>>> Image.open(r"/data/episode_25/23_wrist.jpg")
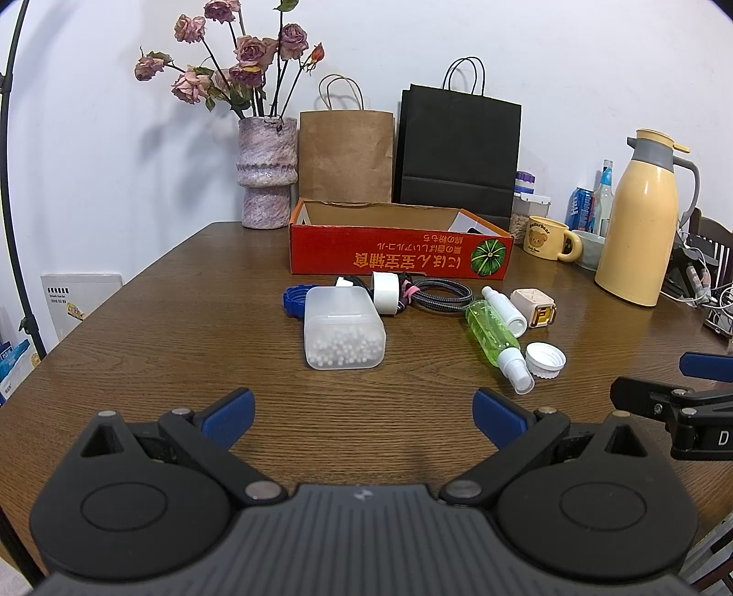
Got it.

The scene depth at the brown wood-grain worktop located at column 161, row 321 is 0.331m.
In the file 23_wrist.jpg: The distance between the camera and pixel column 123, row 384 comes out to 0.233m.
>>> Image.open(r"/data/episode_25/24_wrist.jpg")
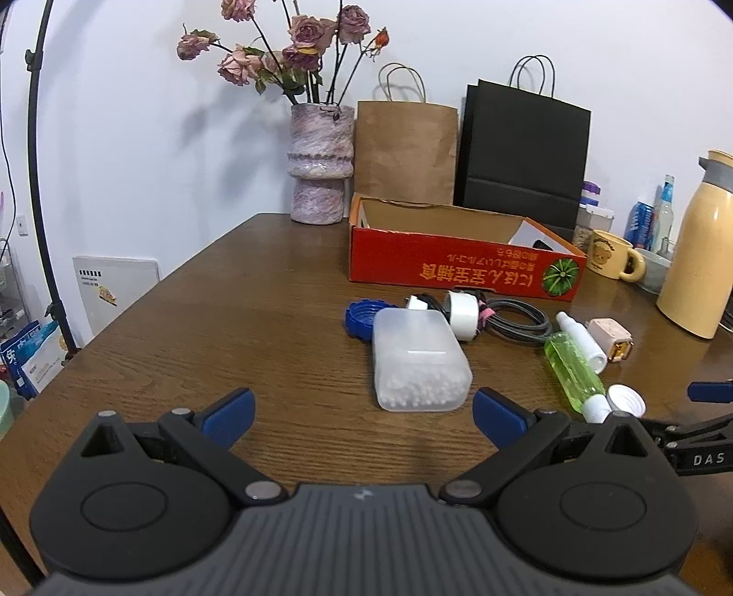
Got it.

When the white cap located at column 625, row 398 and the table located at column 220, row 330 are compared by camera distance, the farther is the table.
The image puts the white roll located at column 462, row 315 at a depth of 0.304m.
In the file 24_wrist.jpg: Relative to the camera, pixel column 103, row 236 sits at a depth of 0.844m.
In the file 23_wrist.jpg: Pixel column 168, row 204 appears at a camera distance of 0.775m.
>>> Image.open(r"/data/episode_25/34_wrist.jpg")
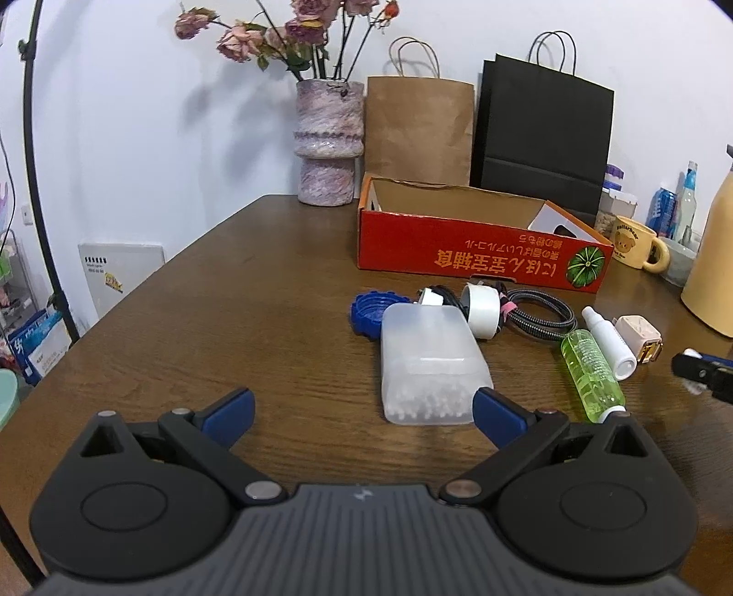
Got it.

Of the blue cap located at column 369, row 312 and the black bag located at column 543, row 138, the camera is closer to the blue cap.
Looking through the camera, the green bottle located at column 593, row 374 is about 0.217m away.
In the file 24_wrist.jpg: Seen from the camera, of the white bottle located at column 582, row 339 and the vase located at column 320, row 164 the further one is the vase.
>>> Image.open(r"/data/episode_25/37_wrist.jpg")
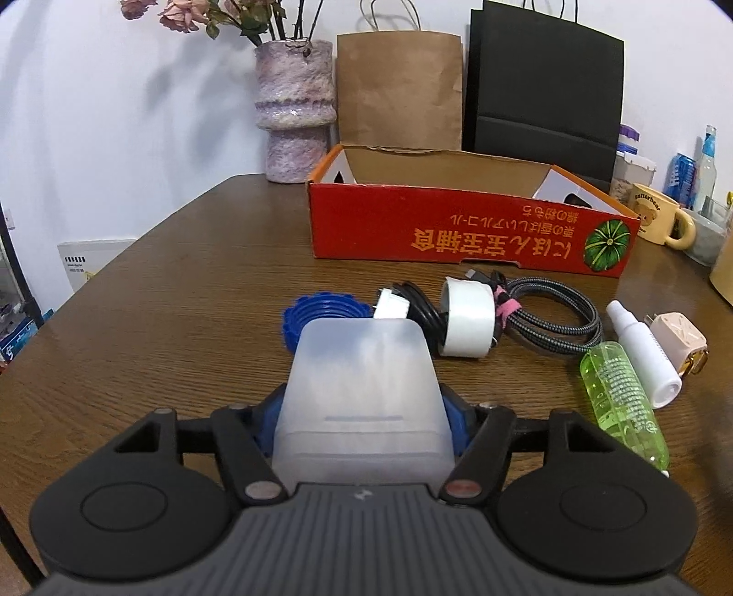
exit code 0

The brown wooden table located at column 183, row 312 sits 0.242m from the camera.
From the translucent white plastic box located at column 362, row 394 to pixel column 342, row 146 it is 0.424m.
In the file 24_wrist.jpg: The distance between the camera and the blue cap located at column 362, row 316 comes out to 0.322m.
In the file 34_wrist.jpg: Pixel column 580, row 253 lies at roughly 0.362m from the camera.
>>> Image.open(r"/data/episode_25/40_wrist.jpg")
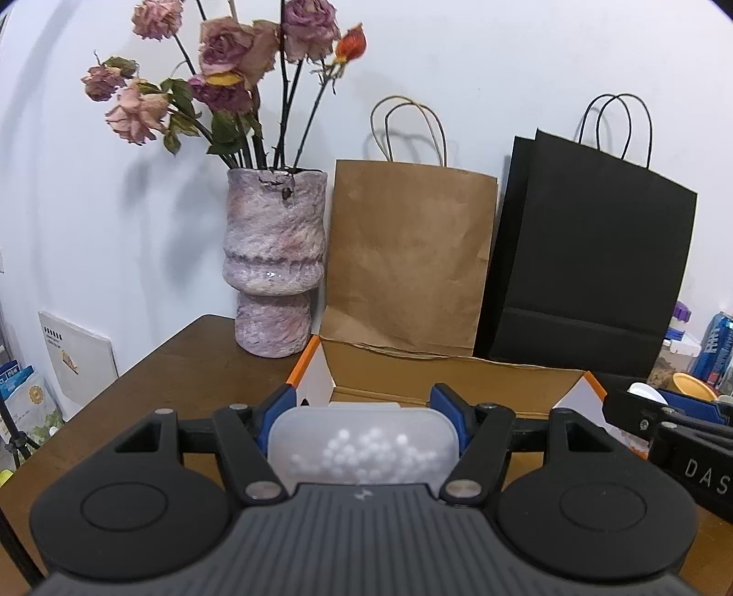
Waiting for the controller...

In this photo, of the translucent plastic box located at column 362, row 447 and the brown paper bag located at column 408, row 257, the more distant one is the brown paper bag.
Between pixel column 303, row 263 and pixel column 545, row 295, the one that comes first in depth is pixel column 545, row 295.
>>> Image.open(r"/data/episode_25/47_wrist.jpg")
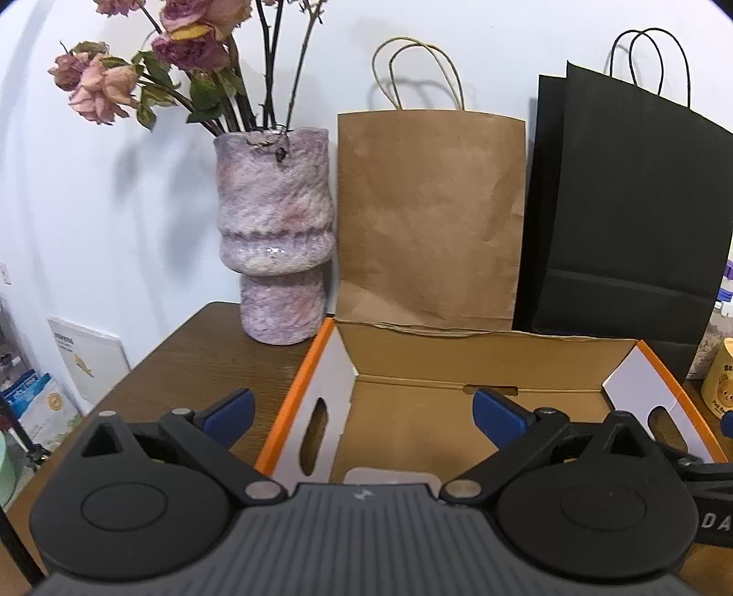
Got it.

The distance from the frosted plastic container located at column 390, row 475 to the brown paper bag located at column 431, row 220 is 0.250m.
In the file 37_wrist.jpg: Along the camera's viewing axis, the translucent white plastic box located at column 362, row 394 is 0.114m out.
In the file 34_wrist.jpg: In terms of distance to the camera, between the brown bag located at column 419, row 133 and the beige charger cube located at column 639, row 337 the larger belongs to the brown bag.
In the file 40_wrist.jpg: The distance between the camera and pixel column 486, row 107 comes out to 0.387m.
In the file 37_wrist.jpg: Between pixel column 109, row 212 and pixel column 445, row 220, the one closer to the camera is pixel column 445, row 220.
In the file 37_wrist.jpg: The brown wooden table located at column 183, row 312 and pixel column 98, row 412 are 0.108m apart.
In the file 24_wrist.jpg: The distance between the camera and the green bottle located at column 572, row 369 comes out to 0.253m.
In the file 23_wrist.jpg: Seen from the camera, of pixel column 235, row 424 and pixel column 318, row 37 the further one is pixel column 318, row 37.
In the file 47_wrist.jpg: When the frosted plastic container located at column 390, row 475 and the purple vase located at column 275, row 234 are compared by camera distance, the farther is the purple vase.
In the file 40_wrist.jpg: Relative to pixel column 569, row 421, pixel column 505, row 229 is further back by 0.303m.
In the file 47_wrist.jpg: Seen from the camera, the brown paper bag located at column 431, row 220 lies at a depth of 0.345m.
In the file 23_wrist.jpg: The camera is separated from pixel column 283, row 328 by 0.341m.
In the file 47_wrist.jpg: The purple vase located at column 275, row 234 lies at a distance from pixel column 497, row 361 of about 0.252m.
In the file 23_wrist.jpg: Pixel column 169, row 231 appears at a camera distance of 0.806m.
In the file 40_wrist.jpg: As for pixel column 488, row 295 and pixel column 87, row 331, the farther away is pixel column 87, row 331.
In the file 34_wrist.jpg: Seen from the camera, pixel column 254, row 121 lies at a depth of 0.662m.
